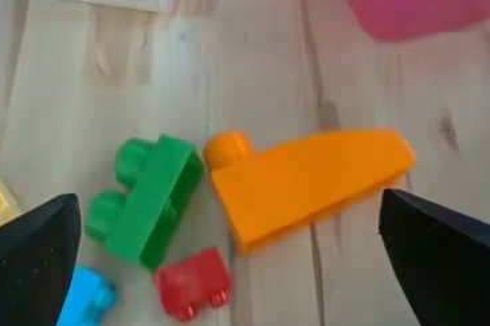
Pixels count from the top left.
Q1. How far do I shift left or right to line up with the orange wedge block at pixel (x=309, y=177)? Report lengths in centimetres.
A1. Right by 4.2 cm

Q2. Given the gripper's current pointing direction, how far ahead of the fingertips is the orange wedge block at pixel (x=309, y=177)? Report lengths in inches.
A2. 3.7 in

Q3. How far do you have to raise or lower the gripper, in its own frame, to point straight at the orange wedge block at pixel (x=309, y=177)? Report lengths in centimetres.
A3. Down by 3.4 cm

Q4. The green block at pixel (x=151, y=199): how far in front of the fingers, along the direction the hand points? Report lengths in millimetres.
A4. 90 mm

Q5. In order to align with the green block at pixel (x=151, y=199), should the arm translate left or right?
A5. Left

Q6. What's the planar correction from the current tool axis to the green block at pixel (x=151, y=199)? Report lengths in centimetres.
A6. Left by 3.4 cm, down by 4.3 cm

